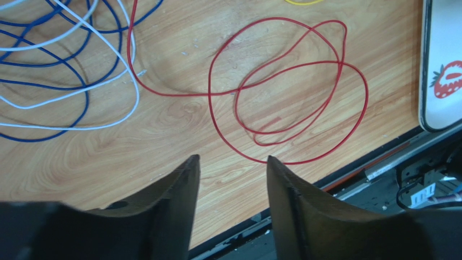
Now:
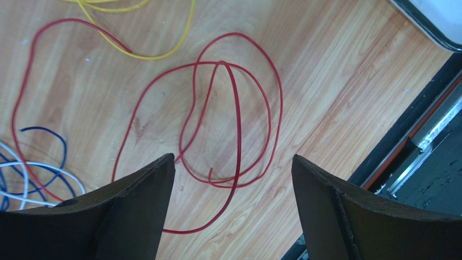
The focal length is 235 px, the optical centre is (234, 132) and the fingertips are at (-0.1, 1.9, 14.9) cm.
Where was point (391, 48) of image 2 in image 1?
[395, 103]
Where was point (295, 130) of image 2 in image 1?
[320, 121]
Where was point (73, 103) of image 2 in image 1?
out of view
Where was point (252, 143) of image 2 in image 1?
[290, 113]
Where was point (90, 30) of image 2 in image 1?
out of view
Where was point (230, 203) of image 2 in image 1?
[240, 154]
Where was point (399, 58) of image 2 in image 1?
[394, 112]
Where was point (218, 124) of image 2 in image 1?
[282, 82]
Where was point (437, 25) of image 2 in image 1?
[427, 103]
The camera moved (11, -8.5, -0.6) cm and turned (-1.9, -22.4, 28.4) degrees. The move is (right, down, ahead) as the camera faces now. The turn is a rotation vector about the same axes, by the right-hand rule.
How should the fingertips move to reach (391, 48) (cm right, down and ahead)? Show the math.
In image 1: (395, 103)
Lens distortion: small
Without the rotation = (395, 103) rotated by (1.9, 22.4, -28.4) degrees = (530, -58)
Shift in x = 530 − 391 = 139 px
Pixels from centre = 530 − 234 = 296 px
Depth = (focal length × move right − pixels from centre × move ahead) ÷ shift = (235 × 11 − 296 × (-0.6)) ÷ 139 = (2585 − (-177.6)) ÷ 139 = 2762.6 ÷ 139 = 19.9 cm
Right of the camera ≈ 13.5 cm
Down from the camera ≈ -7.2 cm
Offset = (right, down, depth) − fingertips = (13.5, -7.2, 19.9) − (-0.1, 1.9, 14.9) = (13.6, -9.1, 5.0) cm
Is that point where the fingertips would close? no
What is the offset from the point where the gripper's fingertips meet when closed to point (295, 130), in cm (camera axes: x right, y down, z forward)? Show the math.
In image 1: (320, 121)
Lens distortion: small
Without the rotation = (320, 121) rotated by (1.9, 22.4, -28.4) degrees = (421, 33)
Shift in x = 421 − 295 = 126 px
Pixels from centre = 421 − 234 = 187 px
Depth = (focal length × move right − pixels from centre × move ahead) ÷ shift = (235 × 11 − 187 × (-0.6)) ÷ 126 = (2585 − (-112.2)) ÷ 126 = 2697.2 ÷ 126 = 21.4 cm
Right of the camera = (x − centre x) × depth ÷ focal length = (295 − 234) × 21.4 ÷ 235 = 5.6 cm
Down from the camera = (y − centre y) × depth ÷ focal length = (130 − 132) × 21.4 ÷ 235 = -0.2 cm
Offset = (right, down, depth) − fingertips = (5.6, -0.2, 21.4) − (-0.1, 1.9, 14.9) = (5.7, -2.1, 6.5) cm
Is that point where the fingertips would close? no
